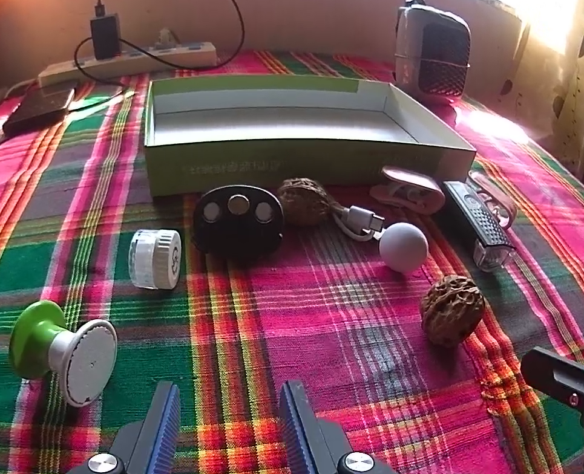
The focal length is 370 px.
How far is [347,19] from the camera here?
0.598 m

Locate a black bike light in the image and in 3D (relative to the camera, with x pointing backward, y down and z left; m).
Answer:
(480, 222), at (-0.211, -0.013, -0.117)

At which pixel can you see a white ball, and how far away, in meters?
[404, 247], 0.185 meters

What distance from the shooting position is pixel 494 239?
0.199 m

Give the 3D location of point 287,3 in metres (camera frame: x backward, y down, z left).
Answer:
(-0.560, -0.409, -0.011)

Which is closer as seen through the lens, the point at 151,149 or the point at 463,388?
the point at 463,388

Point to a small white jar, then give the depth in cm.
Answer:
(155,258), 15.1 cm

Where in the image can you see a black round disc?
[239, 217]

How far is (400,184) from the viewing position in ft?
0.774

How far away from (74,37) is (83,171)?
43.4 cm

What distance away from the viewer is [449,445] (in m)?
0.123

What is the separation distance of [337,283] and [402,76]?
37.3cm

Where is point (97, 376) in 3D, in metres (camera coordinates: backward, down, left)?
(-0.117, 0.050, 0.071)

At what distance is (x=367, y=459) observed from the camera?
73 mm

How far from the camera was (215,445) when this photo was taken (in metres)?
0.114

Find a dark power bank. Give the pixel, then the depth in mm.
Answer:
[40,108], 321 mm

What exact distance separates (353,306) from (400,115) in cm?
25.8

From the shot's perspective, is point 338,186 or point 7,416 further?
point 338,186

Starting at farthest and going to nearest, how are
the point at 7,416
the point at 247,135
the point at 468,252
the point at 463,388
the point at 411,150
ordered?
1. the point at 247,135
2. the point at 411,150
3. the point at 468,252
4. the point at 463,388
5. the point at 7,416

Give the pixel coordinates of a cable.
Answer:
[362,220]

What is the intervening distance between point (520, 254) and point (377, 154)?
0.124m

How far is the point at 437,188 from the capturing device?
234 millimetres

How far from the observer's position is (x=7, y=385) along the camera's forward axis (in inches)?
4.47
